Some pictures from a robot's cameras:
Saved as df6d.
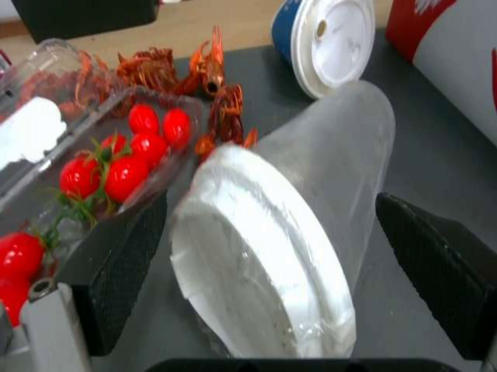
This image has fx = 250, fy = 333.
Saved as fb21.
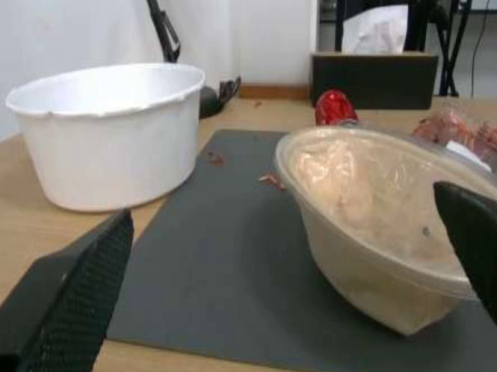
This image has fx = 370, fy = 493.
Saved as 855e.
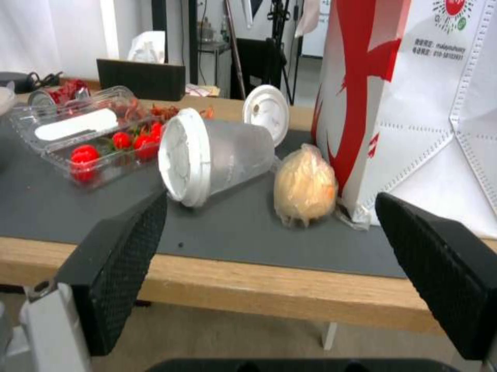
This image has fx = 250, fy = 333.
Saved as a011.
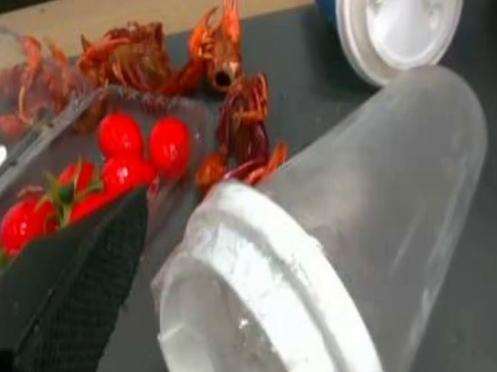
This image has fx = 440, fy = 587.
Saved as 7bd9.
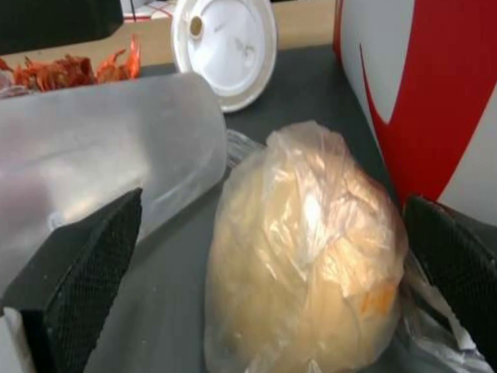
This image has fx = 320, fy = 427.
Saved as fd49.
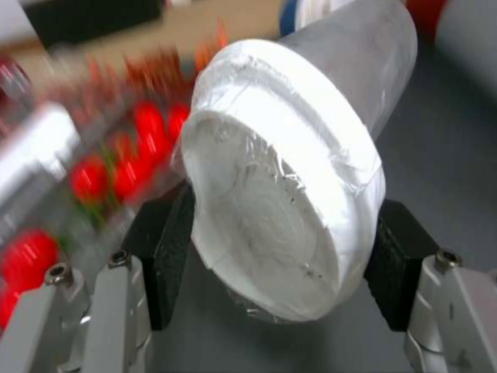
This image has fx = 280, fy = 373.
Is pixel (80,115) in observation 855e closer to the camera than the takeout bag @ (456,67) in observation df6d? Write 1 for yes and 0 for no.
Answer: 0
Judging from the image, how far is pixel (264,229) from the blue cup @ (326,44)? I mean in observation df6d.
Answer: 0.205 meters
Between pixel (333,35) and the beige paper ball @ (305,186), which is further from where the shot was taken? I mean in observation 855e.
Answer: pixel (333,35)
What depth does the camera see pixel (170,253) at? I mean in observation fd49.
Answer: 0.098 meters
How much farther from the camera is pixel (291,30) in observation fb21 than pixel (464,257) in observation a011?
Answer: 0.531 meters
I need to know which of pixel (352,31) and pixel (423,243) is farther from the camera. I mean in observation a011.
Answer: pixel (352,31)
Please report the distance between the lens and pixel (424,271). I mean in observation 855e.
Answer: 0.089 meters
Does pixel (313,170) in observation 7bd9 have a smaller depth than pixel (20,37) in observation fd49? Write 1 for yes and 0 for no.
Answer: 1
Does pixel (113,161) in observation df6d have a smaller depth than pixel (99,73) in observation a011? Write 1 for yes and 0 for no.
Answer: 1
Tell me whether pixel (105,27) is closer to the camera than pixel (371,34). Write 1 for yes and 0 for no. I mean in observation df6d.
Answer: 0
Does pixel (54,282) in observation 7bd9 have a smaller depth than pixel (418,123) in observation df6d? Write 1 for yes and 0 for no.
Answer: 1
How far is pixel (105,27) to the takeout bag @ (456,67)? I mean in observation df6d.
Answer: 0.544 meters
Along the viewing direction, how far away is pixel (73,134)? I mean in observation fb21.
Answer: 0.351 meters
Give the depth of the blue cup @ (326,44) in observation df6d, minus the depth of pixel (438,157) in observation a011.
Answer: 0.069 meters
